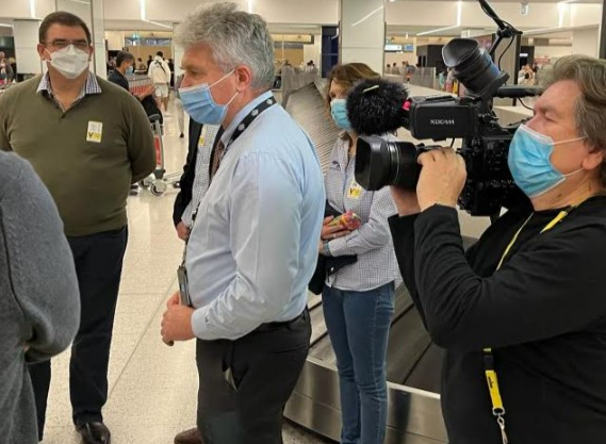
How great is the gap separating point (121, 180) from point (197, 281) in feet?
4.18

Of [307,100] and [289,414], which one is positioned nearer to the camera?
[289,414]

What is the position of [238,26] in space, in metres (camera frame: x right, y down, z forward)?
(-0.19, -0.58, 1.95)

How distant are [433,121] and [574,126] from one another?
29 cm

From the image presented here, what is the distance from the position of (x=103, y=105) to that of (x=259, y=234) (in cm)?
157

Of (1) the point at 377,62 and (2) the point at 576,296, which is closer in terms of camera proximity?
(2) the point at 576,296

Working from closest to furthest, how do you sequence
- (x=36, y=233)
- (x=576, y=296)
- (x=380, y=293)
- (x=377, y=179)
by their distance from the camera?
(x=36, y=233), (x=576, y=296), (x=377, y=179), (x=380, y=293)

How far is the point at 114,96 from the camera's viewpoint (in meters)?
3.06

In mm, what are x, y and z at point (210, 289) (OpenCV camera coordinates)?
(-265, 192, 1954)

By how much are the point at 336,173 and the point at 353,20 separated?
14735mm

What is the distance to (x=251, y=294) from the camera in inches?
70.0

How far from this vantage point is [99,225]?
9.94ft

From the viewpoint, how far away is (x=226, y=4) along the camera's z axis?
1995 mm

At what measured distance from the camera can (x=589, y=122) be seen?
4.21 feet

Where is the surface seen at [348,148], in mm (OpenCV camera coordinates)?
(194, -309, 2781)

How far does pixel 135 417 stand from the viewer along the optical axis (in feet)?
11.5

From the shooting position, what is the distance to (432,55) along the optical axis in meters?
19.7

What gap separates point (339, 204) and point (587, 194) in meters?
1.54

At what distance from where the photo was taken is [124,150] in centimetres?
310

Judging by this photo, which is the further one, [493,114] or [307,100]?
[307,100]

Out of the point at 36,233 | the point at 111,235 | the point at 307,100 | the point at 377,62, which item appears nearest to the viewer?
the point at 36,233

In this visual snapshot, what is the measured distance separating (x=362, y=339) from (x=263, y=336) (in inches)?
31.0

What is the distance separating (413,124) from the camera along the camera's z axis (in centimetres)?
143
